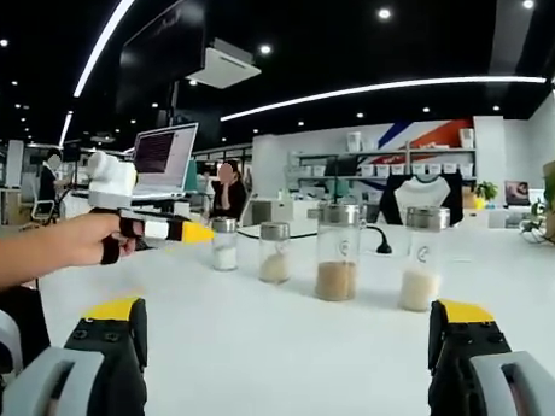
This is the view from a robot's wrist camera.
**What's the camera's distance to the point at (454, 310)?**
0.09 metres

**hey which is further back, the point at (222, 285) or the point at (142, 6)**
The point at (142, 6)

**Please tell me the depth of the point at (460, 91) as seen from the camera.**
3.45 metres

**Okay, the point at (425, 36) versus the point at (449, 148): which one's closer to the camera?**
The point at (425, 36)

**Looking at this photo, what's the depth of the point at (475, 174)?**
3.62 metres

**How far is the point at (460, 91) located from the point at (142, 6)?**
5.21 metres

**Next, the distance between the point at (454, 310) and the point at (449, 148).**
5.05 metres

